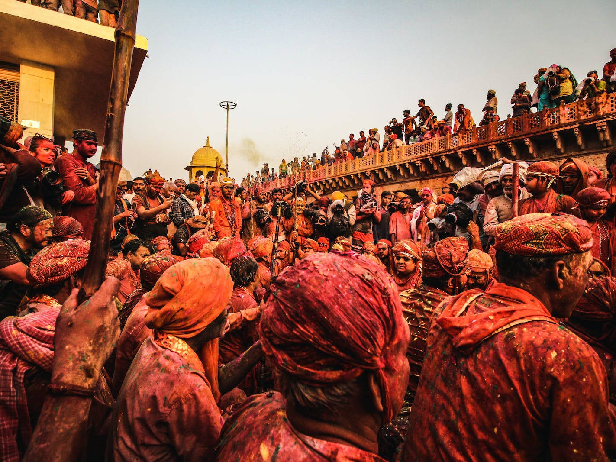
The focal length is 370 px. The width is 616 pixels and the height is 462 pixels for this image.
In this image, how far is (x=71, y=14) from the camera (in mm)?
8315

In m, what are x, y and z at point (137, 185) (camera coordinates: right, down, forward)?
(-4.61, -1.22, 9.86)

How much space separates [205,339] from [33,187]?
167 inches

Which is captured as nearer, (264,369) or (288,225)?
(264,369)

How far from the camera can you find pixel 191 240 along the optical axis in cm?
655

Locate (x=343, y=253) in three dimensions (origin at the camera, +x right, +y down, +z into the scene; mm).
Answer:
(122, 77, 1281)

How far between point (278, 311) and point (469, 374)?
89 cm

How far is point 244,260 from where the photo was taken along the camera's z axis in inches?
151

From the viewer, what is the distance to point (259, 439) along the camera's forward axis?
3.87ft

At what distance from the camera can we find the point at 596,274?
112 inches

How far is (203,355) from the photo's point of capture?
6.45 ft

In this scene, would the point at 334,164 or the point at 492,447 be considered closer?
the point at 492,447

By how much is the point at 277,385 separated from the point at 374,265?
0.60m

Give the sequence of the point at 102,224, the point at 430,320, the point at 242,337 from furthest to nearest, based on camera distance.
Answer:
the point at 242,337, the point at 430,320, the point at 102,224

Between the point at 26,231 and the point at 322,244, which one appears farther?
the point at 322,244

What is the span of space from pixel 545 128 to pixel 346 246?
538 inches

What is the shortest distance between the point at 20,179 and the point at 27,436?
365 centimetres

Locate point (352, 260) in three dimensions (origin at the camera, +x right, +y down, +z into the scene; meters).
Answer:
(0.14, 0.09, 1.22)

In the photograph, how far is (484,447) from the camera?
4.75 ft

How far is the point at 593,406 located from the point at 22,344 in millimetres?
2325

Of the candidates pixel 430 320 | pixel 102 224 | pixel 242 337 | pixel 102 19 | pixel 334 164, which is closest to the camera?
pixel 102 224

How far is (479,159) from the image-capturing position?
19.6 metres

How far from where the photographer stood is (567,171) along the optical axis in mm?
6023
